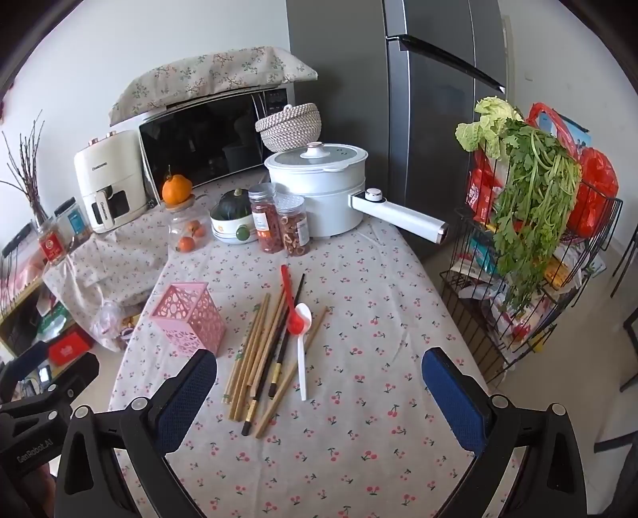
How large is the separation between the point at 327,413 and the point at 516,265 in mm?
326

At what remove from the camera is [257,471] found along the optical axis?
217 mm

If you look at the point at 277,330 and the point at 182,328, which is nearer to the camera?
the point at 182,328

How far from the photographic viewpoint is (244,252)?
0.55m

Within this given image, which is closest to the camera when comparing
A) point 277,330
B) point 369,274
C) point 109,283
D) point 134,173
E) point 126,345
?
point 277,330

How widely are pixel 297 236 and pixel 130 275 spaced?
0.59 m

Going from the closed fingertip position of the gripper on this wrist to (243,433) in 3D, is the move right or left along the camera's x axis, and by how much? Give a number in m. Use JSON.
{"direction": "left", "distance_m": 0.097}

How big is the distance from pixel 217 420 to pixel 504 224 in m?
0.45

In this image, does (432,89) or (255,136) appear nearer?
(432,89)

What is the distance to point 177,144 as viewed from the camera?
50.7 centimetres

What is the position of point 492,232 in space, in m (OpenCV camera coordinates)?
(0.327, -0.092, 0.379)

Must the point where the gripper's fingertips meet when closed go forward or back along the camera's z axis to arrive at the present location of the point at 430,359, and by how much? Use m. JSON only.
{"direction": "back", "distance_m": 0.029}

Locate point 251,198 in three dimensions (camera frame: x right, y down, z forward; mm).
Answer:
(-137, -162, 454)

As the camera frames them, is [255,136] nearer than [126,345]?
Yes

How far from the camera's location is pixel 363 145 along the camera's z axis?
2.252 feet

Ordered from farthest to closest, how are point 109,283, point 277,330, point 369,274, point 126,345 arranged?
point 126,345 → point 109,283 → point 369,274 → point 277,330

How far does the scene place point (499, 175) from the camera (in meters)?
0.32

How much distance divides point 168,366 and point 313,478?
284 millimetres

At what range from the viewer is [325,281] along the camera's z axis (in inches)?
18.12

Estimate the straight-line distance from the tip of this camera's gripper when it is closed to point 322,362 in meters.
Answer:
0.22

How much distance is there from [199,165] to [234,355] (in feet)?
1.79

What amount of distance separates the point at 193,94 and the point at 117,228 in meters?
0.46

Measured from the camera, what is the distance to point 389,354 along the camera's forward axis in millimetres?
333

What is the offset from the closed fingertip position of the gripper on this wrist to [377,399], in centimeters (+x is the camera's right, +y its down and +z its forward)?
(7.1, 11.5, 15.3)

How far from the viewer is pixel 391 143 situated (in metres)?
0.59

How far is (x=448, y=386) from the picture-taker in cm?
8.1

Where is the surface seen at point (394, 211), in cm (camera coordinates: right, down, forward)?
(13.9, -13.0, 43.6)
